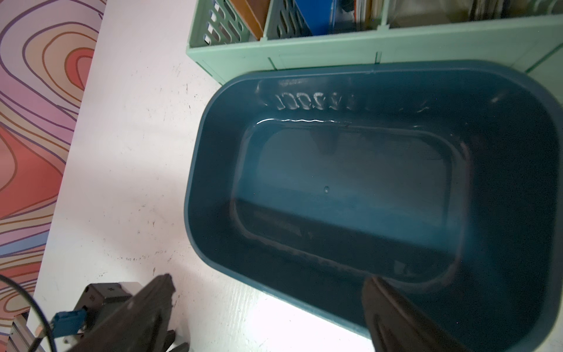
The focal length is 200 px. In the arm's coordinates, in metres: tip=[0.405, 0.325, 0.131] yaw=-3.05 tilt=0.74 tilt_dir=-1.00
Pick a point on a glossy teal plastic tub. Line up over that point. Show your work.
Glossy teal plastic tub: at (390, 170)
Where the gripper would land: (315, 250)
Error right in the image ≈ 0.071 m
Error up in the image ≈ 0.072 m
Image right, in the arm's axes = (cos(yaw), sin(yaw)) = (cos(-3.05), sin(-3.05)) = (-0.996, -0.091)
Image up, in the arm's axes = (-sin(yaw), cos(yaw)) = (0.091, -0.996)
Move = error right * image right + error up * image up = 0.071 * (-0.996, -0.091) + 0.072 * (0.091, -0.996) = (-0.064, -0.078) m
Goal = tip + move = (0.405, 0.325) + (-0.064, -0.078) = (0.341, 0.247) m
Distance to move = sqrt((-0.064)^2 + (-0.078)^2) = 0.101 m
Lined up to begin with (within 0.02 m)? 0.101 >= 0.02, so no
